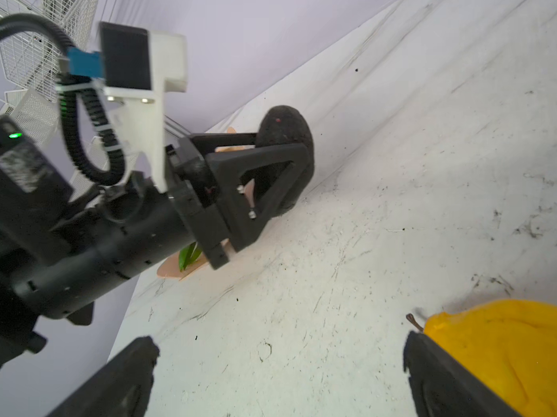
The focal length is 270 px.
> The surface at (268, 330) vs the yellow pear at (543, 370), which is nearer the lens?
The yellow pear at (543, 370).
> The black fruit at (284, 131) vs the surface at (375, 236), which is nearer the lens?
The black fruit at (284, 131).
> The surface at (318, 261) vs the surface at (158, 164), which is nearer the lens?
The surface at (158, 164).
